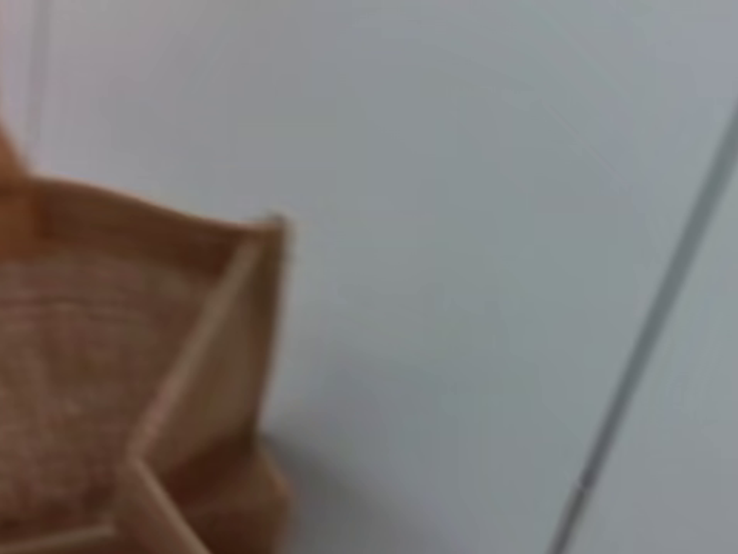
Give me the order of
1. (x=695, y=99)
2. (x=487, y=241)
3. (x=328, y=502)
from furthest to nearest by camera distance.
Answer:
1. (x=328, y=502)
2. (x=487, y=241)
3. (x=695, y=99)

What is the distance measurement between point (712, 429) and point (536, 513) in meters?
0.09

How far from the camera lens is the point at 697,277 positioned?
0.33 metres

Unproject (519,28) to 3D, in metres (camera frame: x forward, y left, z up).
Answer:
(0.353, -0.056, 0.093)

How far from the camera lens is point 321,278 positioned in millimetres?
448

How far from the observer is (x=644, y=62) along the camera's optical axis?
32.6 cm

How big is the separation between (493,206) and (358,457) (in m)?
0.15

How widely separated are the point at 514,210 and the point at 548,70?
0.183 ft

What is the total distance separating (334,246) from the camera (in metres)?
0.44

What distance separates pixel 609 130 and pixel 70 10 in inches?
12.92

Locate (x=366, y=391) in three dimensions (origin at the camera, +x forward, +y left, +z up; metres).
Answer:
(0.446, 0.001, -0.055)

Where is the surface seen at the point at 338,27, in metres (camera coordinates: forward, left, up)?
(0.409, 0.013, 0.110)

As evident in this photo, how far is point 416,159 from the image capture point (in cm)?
39.7

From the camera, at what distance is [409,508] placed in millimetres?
446

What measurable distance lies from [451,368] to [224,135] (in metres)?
0.17

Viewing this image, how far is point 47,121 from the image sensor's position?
563 millimetres

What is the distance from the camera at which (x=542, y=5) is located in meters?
0.34

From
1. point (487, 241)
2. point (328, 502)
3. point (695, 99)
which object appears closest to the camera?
point (695, 99)

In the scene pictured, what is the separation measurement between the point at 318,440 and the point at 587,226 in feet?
0.63

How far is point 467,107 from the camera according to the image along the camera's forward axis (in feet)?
1.23

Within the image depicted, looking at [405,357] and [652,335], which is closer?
[652,335]

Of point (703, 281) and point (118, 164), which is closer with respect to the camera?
point (703, 281)

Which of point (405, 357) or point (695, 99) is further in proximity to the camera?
point (405, 357)
